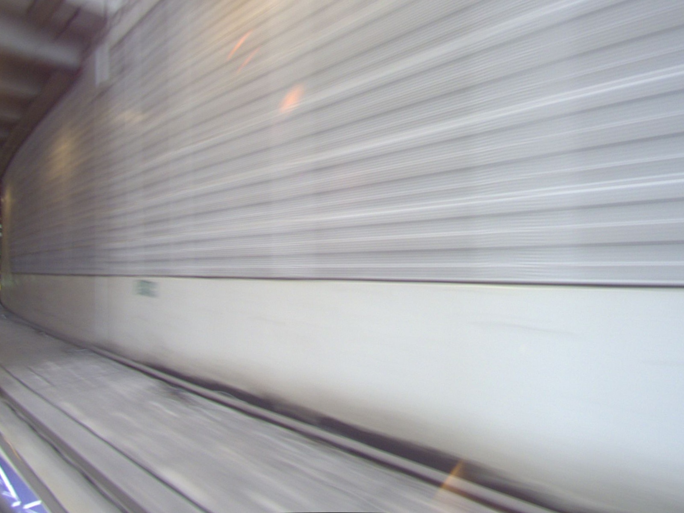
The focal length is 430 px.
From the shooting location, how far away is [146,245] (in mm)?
5798

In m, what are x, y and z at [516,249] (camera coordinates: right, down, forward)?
(1.02, -0.04, 2.52)

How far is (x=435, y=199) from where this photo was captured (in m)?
2.89

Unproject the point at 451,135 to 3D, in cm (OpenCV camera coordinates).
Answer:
(72, -77, 279)

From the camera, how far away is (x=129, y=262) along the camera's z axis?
6.21 metres

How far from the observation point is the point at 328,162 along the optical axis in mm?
3534

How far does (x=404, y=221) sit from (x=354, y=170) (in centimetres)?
62

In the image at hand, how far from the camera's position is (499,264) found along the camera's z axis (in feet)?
8.43

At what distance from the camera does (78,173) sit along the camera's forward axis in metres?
7.99

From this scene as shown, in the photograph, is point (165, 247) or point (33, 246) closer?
point (165, 247)

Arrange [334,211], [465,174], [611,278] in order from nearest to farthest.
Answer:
1. [611,278]
2. [465,174]
3. [334,211]

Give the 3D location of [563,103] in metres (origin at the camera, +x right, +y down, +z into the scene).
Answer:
(1.21, -0.82, 2.35)

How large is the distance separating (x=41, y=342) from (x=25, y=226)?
497 cm

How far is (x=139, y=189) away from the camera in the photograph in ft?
19.4

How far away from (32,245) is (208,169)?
8978 mm

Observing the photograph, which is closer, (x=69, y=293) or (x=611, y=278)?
(x=611, y=278)

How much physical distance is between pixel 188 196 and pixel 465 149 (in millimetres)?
3447

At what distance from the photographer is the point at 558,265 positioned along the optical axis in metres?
2.38

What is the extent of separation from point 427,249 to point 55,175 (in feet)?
30.2

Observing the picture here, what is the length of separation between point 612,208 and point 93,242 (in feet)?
25.1

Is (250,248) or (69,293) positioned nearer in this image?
(250,248)

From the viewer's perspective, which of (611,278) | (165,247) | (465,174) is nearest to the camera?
(611,278)

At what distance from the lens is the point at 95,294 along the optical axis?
23.8 ft
